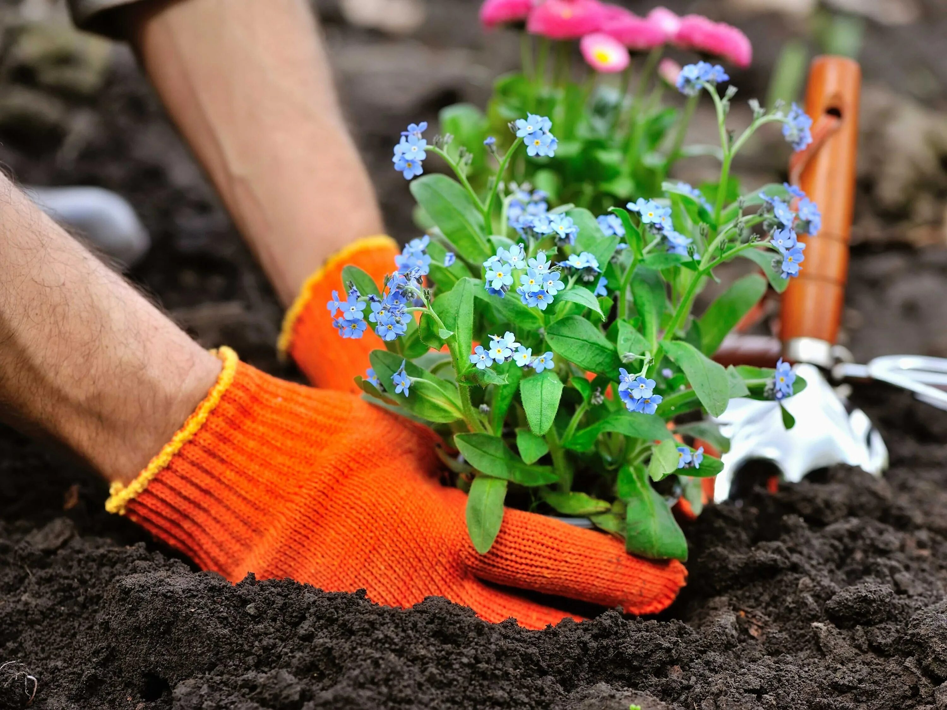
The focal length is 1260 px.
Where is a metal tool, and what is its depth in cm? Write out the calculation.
Pixel: (812, 310)
Edges: (794, 477), (839, 57)
Size in the image = √((839 - 794)² + (477 - 57)²) = 422 px
Actual size ≈ 20.9 cm
Distance from the camera = focal length · actual size / size in the image = 1260 · 20.9 / 422 = 62.4 cm
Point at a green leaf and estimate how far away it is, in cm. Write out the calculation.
Pixel: (620, 426)
Edges: (562, 442), (664, 423)
Size in the image = √((664 - 562)² + (442 - 423)²) = 104 px
Actual size ≈ 3.9 cm
Distance from the camera = focal length · actual size / size in the image = 1260 · 3.9 / 104 = 47.2 cm
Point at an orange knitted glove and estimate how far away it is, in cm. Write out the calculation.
Pixel: (362, 509)
Edges: (163, 452), (670, 599)
Size in the image = √((670 - 163)² + (599 - 452)²) = 528 px
Actual size ≈ 20.8 cm
Distance from the camera = focal length · actual size / size in the image = 1260 · 20.8 / 528 = 49.6 cm
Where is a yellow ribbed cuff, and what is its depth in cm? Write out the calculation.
Pixel: (177, 439)
Edges: (113, 511), (238, 358)
Size in the image = √((238 - 113)² + (511 - 358)²) = 198 px
Actual size ≈ 7.8 cm
Distance from the camera = focal length · actual size / size in the image = 1260 · 7.8 / 198 = 49.6 cm
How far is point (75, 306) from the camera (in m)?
0.49
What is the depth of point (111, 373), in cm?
49.5
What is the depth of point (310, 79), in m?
0.69
